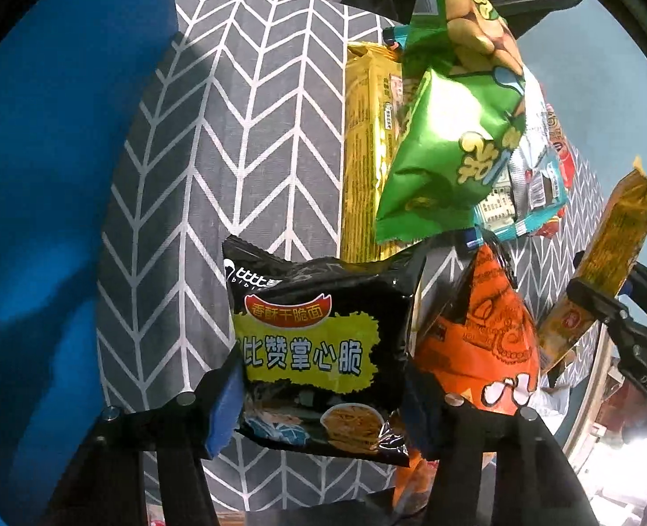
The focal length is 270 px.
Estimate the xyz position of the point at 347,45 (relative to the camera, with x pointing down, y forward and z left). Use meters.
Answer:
(-0.154, 0.147, -0.018)

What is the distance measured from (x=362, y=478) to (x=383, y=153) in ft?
0.717

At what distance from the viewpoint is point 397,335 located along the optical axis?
0.085 meters

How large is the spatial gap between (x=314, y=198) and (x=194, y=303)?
0.083m

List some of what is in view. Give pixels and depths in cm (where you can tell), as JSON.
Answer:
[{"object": "green bag", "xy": [453, 162]}, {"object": "grey chevron cloth", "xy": [231, 153], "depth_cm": 12.9}, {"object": "orange bag", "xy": [484, 340]}, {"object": "blue-lined cardboard box", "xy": [45, 198]}, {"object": "long yellow packet", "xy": [364, 153], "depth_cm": 13.6}, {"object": "black noodle-snack packet", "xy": [320, 353], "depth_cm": 8.6}]

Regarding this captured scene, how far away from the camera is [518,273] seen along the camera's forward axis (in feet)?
0.651

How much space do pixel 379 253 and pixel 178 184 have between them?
0.354ft

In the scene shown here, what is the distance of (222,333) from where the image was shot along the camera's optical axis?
0.425 ft

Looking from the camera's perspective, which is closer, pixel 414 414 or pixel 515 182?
pixel 414 414

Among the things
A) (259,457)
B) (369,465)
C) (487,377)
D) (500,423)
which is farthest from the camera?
(369,465)

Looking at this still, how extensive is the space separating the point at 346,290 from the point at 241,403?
57 millimetres

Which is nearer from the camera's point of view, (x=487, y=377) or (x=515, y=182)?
(x=487, y=377)

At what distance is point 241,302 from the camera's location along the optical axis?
95mm

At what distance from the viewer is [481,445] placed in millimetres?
51

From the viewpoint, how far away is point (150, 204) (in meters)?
0.117

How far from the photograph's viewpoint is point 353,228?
5.61 inches

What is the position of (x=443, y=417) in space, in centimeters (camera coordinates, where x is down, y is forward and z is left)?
(4.6, 6.7, -3.7)

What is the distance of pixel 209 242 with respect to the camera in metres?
0.127
